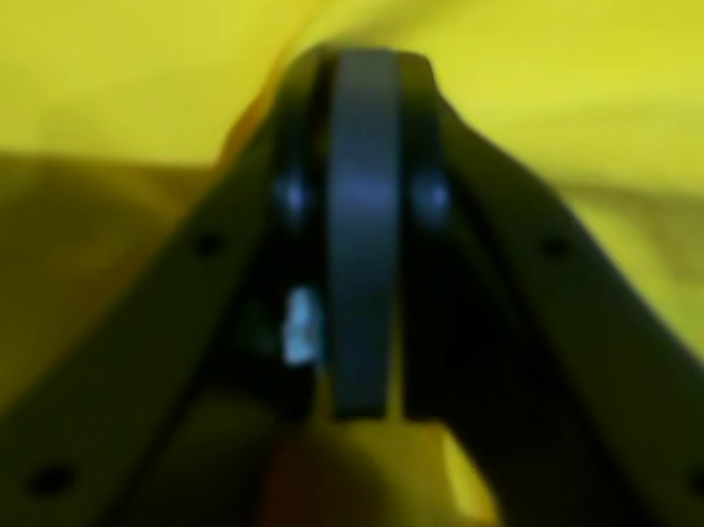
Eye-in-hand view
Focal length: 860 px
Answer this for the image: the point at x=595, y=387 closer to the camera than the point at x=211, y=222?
Yep

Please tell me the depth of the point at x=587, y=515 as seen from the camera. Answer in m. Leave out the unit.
0.065

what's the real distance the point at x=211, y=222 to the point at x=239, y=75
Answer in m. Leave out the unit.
0.057

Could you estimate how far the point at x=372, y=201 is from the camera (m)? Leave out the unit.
0.086

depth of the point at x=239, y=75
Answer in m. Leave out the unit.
0.136

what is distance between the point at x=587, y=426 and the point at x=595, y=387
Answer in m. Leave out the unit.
0.004

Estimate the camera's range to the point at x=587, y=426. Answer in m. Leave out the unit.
0.063

